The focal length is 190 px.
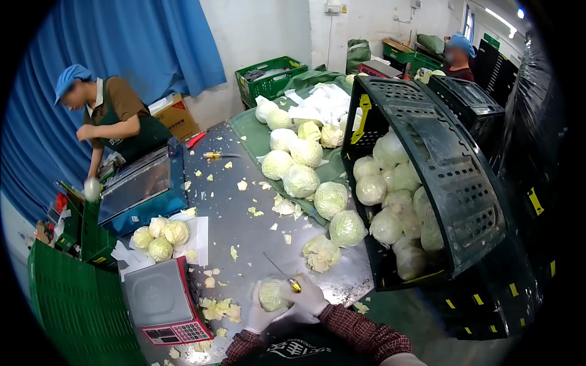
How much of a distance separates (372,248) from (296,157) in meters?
0.452

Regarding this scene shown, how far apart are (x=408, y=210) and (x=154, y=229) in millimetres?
862

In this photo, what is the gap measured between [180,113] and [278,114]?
1.002 m

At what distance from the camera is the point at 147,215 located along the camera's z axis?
0.675 meters

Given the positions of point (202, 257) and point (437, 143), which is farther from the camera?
point (202, 257)

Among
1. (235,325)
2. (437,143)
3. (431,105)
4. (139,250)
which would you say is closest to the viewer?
(437,143)

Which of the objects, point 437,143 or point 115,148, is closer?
point 437,143

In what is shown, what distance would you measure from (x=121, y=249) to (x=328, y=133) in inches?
42.72

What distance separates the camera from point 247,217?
687 mm

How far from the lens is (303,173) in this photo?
0.642 metres

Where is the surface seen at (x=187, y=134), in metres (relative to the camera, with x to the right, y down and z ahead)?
(-0.890, -0.373, 1.513)

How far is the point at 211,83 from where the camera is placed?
1.450 meters

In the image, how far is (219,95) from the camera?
1.653 m

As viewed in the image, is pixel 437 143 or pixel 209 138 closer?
pixel 437 143

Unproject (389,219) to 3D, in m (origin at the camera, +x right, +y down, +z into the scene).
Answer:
(0.315, 0.133, 0.497)

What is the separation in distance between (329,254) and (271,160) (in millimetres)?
405

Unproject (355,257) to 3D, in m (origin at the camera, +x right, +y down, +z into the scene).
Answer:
(0.238, 0.278, 0.565)

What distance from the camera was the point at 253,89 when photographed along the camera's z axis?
1449 mm

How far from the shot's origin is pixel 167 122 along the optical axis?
1.309m

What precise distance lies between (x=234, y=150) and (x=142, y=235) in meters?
0.581

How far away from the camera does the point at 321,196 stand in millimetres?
607

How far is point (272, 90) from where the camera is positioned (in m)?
1.558

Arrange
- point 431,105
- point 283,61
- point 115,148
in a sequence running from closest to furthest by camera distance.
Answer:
1. point 431,105
2. point 115,148
3. point 283,61
